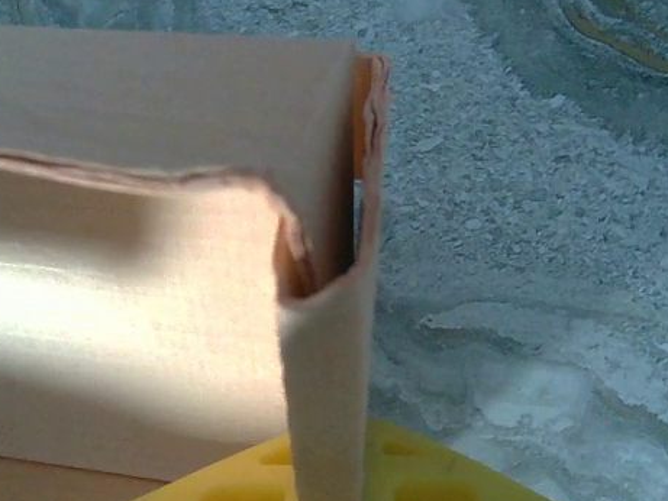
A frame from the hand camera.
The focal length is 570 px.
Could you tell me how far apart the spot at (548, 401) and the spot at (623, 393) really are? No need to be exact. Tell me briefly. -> 16 millimeters
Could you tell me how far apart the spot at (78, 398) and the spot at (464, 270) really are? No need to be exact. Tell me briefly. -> 88 millimeters
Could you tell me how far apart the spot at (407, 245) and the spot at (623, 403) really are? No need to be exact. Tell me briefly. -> 57 millimeters
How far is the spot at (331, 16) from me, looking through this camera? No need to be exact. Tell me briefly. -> 130 millimeters or so.
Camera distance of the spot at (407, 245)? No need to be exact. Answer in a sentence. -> It's about 126 millimeters away.
